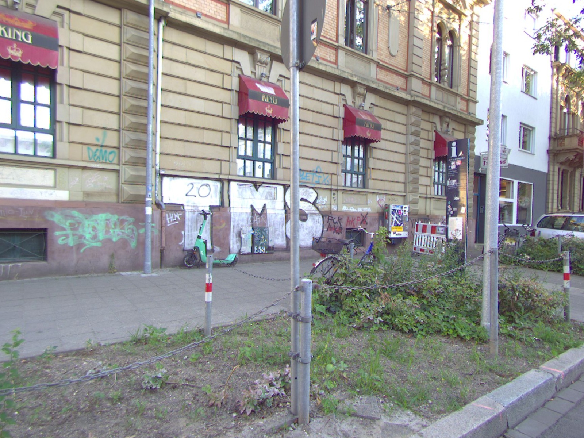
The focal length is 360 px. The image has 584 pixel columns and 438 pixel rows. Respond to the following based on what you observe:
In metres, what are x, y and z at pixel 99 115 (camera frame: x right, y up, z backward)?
(-3.63, 1.87, -6.73)

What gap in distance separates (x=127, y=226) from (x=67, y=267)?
122 centimetres

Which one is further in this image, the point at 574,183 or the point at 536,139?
the point at 574,183

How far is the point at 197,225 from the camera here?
7668mm

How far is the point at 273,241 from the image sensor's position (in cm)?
918

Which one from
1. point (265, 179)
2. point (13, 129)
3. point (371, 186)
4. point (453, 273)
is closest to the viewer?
point (453, 273)

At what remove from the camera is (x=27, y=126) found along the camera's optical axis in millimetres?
6119

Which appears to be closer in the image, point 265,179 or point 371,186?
point 265,179

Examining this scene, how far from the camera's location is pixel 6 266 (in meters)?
5.79

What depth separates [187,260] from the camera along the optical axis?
7.47 meters

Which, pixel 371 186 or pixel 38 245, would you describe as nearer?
pixel 38 245

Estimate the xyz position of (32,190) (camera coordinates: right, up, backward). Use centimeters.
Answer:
(-448, 48, -611)

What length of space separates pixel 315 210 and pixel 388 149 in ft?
12.4

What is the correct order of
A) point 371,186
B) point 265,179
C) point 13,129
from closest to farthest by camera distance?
point 13,129
point 265,179
point 371,186

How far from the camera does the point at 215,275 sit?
669 centimetres

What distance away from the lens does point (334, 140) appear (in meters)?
10.5

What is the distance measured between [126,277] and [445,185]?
6.22m

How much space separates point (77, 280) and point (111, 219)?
1.32 meters

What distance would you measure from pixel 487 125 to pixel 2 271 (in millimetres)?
7380

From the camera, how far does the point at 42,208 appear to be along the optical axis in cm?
608

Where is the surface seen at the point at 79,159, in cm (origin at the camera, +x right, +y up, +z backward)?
(-387, 104, -646)

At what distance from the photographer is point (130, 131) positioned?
6919 mm

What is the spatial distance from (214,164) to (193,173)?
1.77 ft
